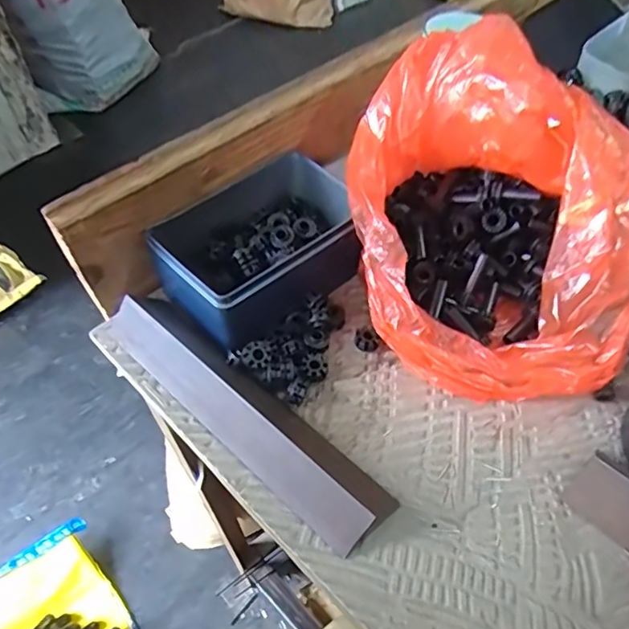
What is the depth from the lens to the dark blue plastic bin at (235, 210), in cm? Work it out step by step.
Opposite edges: (165, 292), (346, 191)
Real size across the line of sight ≈ 15.8 cm
Size in pixels = √((346 − 165)² + (292 − 191)²) = 207 px
Focal length ≈ 560 px
Distance from the camera = focal length × real size ÷ size in pixels = 560 × 15.8 ÷ 207 = 42.7 cm
